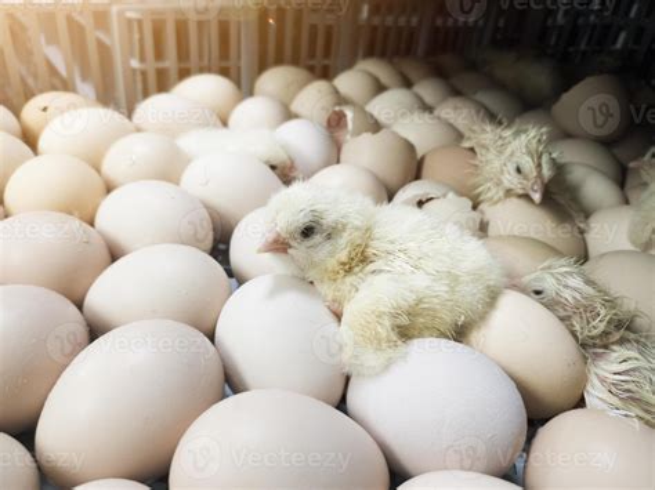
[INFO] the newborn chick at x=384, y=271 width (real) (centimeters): 5.4
